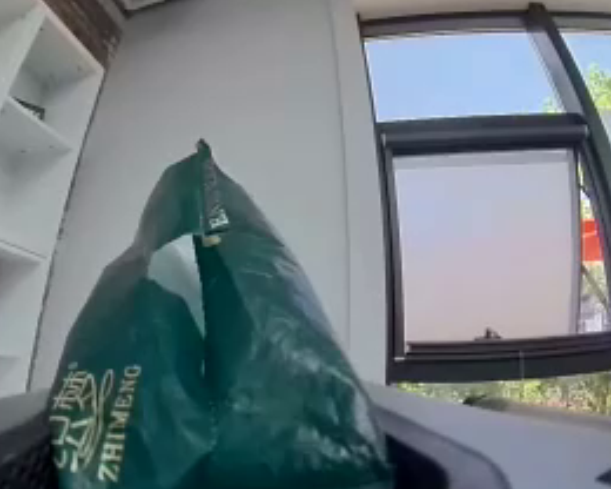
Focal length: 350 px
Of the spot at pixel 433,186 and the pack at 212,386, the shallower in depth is the pack at 212,386.
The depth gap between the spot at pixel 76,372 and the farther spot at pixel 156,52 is 133.5 cm.
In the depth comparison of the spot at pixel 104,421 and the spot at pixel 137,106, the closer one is the spot at pixel 104,421.
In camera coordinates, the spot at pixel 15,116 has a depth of 66.5 cm.
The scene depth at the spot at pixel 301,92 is 121.8 cm.
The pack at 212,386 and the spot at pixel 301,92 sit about 127.8 cm from each other.
